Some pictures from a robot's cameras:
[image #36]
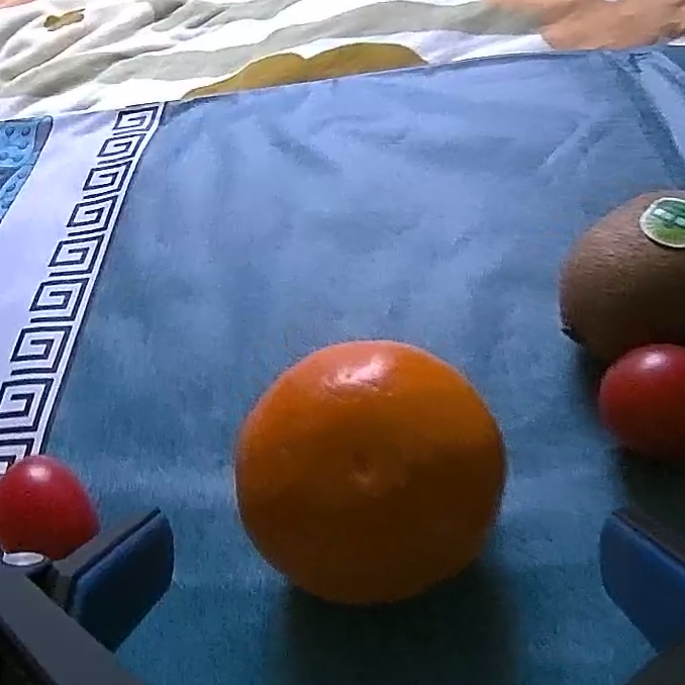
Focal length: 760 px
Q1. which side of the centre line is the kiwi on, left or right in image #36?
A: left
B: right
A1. B

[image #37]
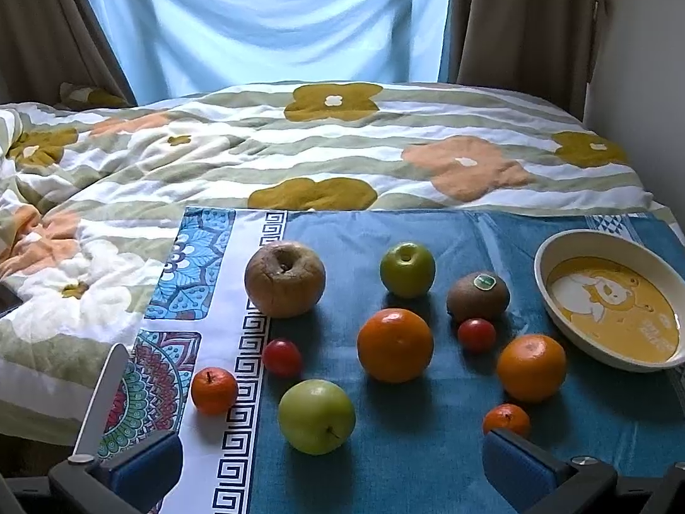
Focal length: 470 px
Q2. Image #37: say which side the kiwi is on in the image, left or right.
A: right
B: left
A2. A

